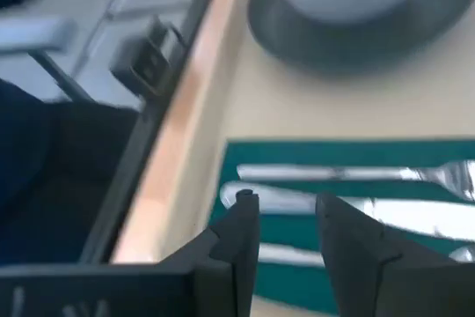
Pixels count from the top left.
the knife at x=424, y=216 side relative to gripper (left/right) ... right
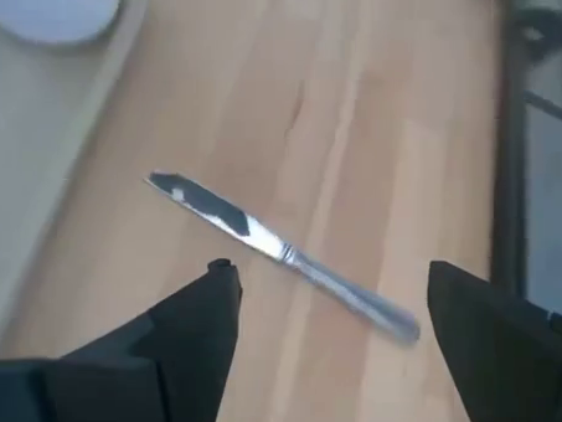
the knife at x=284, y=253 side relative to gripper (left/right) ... left
